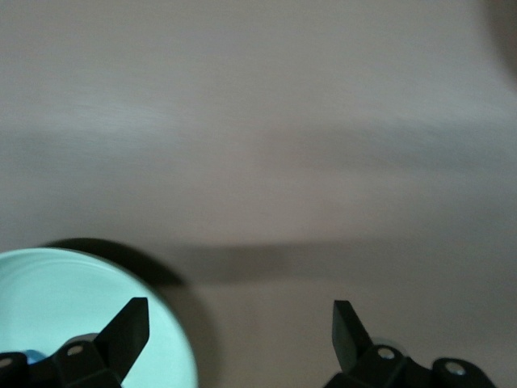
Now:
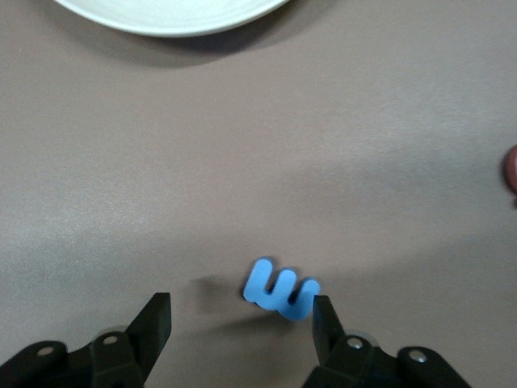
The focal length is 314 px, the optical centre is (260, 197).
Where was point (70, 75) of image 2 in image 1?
[501, 112]
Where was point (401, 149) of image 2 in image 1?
out of view
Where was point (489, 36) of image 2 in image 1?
out of view
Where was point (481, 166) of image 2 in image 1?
out of view
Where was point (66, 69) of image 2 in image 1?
[500, 105]
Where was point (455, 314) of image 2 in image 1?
out of view
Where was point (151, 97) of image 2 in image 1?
out of view
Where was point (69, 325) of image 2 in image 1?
[430, 296]
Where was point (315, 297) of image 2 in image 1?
on the gripper
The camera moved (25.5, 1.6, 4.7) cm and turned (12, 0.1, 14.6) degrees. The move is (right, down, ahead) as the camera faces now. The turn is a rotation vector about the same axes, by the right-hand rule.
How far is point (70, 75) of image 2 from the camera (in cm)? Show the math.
Same point in image 1: (501, 112)
Lens distortion: small
With the camera's turn undone = (501, 112) rotated by (-12, -0.1, -14.6) degrees = (468, 125)
Parallax in x = 468 − 70 = 398 px
Pixels from centre = 468 − 260 = 208 px
Depth = (focal length × move right − pixels from centre × move ahead) / parallax = (314 × 25.5 − 208 × 4.7) / 398 = (8007 − 977.6) / 398 = 7029.4 / 398 = 17.7 cm
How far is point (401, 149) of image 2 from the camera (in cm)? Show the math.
Same point in image 1: out of view, so can't triangulate
Estimated depth ≈ 17.2 cm
